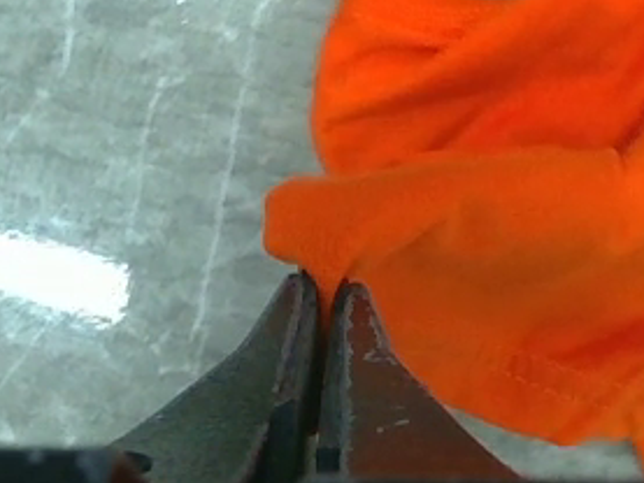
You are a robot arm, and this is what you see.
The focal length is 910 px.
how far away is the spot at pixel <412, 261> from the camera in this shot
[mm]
Roughly 206mm from the viewpoint.
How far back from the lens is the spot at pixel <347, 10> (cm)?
It's about 23.4cm away.
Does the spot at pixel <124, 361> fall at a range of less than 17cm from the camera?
no
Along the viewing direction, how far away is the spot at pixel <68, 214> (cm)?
24.7cm.
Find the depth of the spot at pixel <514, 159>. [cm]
Estimated at 20.6cm.
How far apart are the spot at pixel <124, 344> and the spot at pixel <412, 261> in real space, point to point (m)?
About 0.092m.
